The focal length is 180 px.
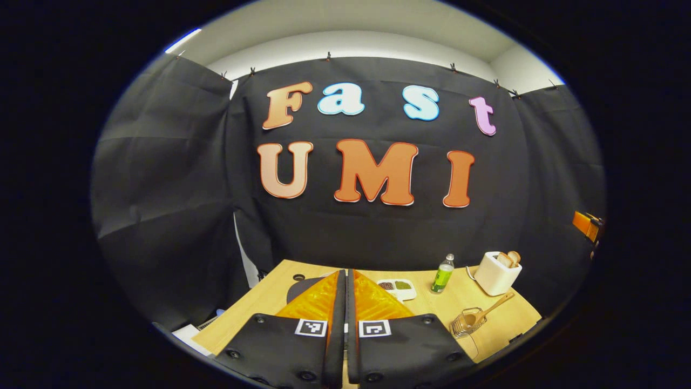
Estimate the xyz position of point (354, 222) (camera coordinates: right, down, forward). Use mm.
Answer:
(43, 140, 803)

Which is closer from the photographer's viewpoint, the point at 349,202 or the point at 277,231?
the point at 349,202

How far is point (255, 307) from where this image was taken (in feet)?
1.436

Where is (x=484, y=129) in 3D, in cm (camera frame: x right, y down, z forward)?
(73.8, -40.3, 63.0)

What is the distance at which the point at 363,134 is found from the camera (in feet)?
2.409

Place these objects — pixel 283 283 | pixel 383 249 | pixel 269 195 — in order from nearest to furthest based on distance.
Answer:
pixel 283 283, pixel 383 249, pixel 269 195

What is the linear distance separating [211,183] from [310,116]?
2.221 ft

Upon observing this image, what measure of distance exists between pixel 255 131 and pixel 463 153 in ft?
3.631

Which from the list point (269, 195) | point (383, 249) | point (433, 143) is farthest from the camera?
point (269, 195)

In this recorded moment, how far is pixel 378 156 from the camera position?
73.3 cm

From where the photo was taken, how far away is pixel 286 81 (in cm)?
75.5

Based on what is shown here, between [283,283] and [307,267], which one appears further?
[307,267]

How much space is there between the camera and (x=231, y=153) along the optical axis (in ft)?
2.833

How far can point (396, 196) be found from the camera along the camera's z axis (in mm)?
748

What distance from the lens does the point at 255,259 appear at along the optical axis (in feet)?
3.367

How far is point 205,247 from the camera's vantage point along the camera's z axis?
65.4 cm

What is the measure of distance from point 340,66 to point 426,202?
95.7 centimetres

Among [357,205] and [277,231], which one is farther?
[277,231]

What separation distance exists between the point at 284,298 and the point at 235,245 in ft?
2.056

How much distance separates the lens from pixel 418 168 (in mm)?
717

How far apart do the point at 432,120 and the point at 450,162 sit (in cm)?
24.8

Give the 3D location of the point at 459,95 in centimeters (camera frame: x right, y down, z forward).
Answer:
(61.3, -61.6, 62.9)

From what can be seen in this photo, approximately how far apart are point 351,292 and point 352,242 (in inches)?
29.07
